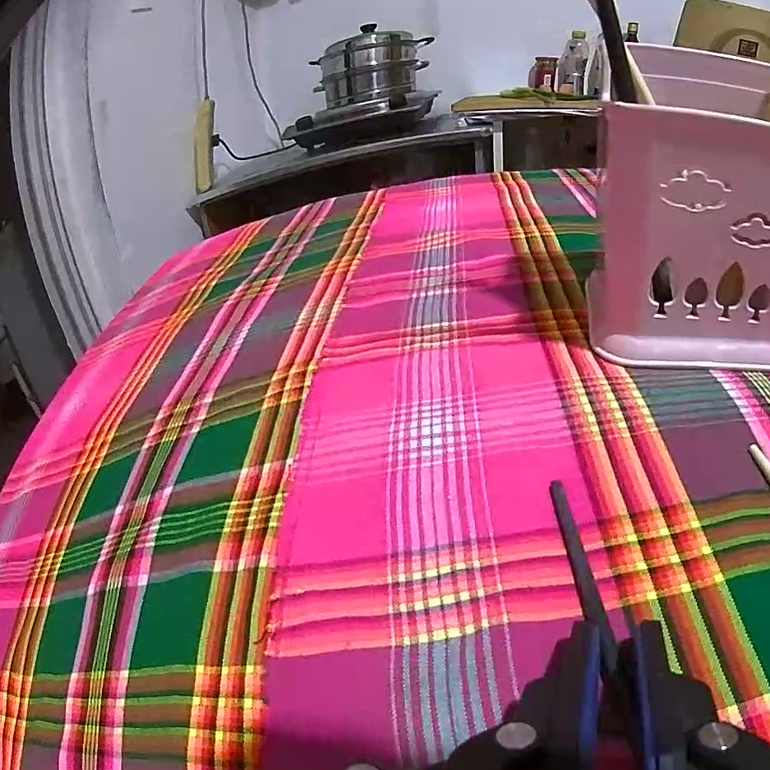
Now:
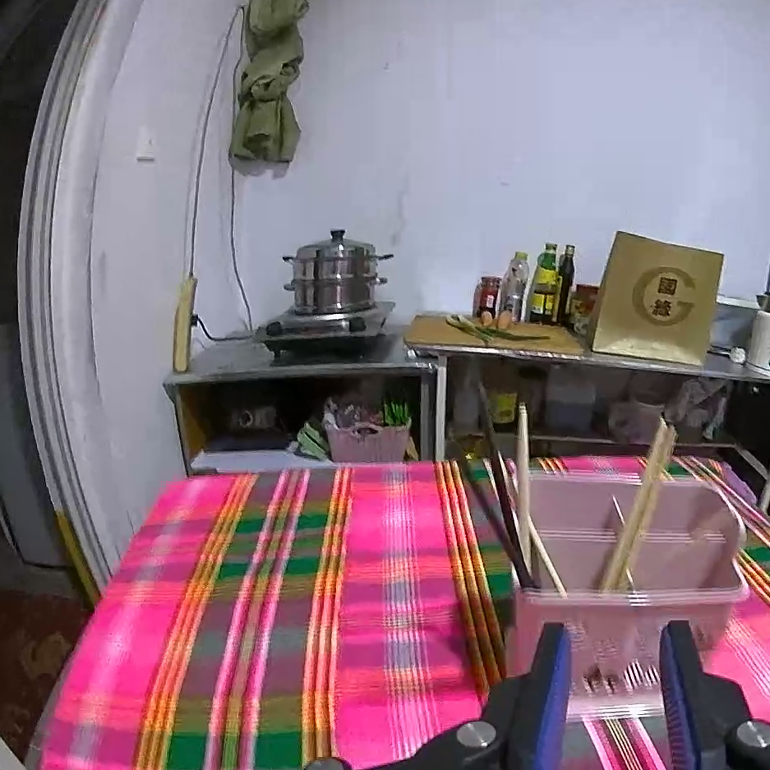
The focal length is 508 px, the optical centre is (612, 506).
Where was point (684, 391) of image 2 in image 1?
hidden
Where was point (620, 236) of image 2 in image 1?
[691, 0]
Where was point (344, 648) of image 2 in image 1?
[347, 314]
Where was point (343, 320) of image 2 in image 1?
[381, 102]
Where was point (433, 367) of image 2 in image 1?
[487, 132]
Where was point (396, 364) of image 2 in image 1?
[445, 132]
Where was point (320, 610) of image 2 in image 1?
[323, 289]
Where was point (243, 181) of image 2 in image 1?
[256, 13]
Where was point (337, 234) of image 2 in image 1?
[368, 28]
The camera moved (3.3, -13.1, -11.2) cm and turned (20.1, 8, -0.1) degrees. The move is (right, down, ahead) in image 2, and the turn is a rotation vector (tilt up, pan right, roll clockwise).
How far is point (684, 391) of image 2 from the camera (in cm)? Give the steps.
Same point in image 1: hidden, so can't triangulate
Depth ≈ 157.5 cm
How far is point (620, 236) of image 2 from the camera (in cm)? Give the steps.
Same point in image 1: (691, 0)
Lens distortion: too large to triangulate
Depth ≈ 110.4 cm
